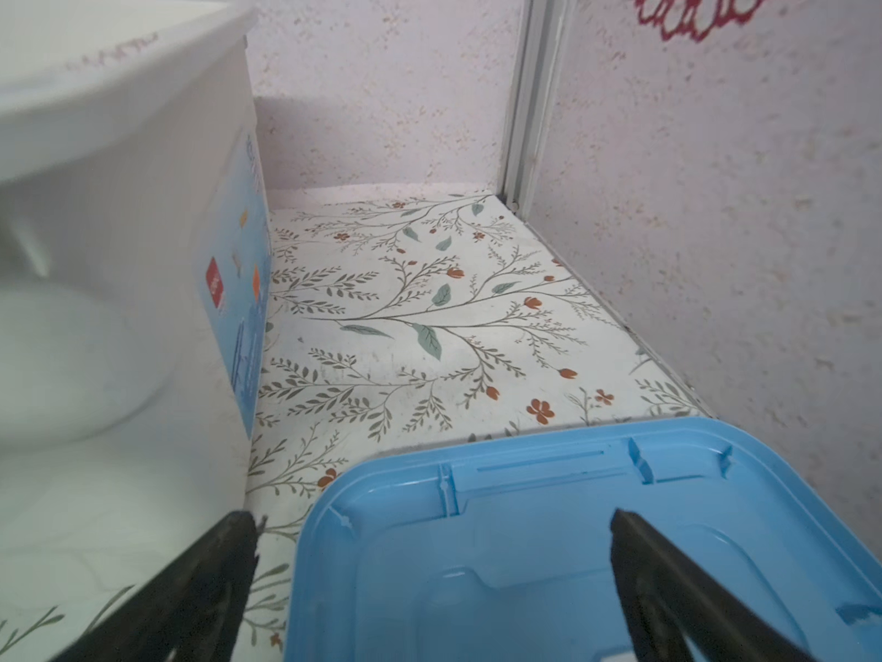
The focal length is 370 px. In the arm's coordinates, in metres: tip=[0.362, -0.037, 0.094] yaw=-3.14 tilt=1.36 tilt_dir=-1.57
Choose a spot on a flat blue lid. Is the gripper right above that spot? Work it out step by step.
Flat blue lid: at (569, 544)
Where the gripper would land: (428, 630)
Error right in the picture ~ 0.065 m
Error up in the picture ~ 0.030 m
Picture right, in the arm's axes = (cos(yaw), sin(yaw)) = (cos(-3.14), sin(-3.14)) = (-1.000, -0.002)
Picture up, in the arm's axes = (-sin(yaw), cos(yaw)) = (0.002, -1.000)
Move = error right * picture right + error up * picture up = 0.065 * (-1.000, -0.002) + 0.030 * (0.002, -1.000) = (-0.065, -0.030) m
Target = tip + move = (0.362, -0.037) + (-0.065, -0.030) = (0.297, -0.067) m
Distance to move = sqrt((-0.065)**2 + (-0.030)**2) = 0.072 m
Lined up (within 0.02 m)? 0.072 >= 0.02, so no
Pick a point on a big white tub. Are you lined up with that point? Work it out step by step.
Big white tub: at (53, 230)
Where the gripper would land: (428, 630)
Error right in the picture ~ -0.070 m
Error up in the picture ~ 0.021 m
Picture right, in the arm's axes = (cos(yaw), sin(yaw)) = (cos(-3.14), sin(-3.14)) = (-1.000, -0.002)
Picture up, in the arm's axes = (-sin(yaw), cos(yaw)) = (0.002, -1.000)
Move = error right * picture right + error up * picture up = -0.070 * (-1.000, -0.002) + 0.021 * (0.002, -1.000) = (0.070, -0.021) m
Target = tip + move = (0.362, -0.037) + (0.070, -0.021) = (0.432, -0.058) m
Distance to move = sqrt(0.070**2 + (-0.021)**2) = 0.073 m
Lined up (within 0.02 m)? 0.073 >= 0.02, so no
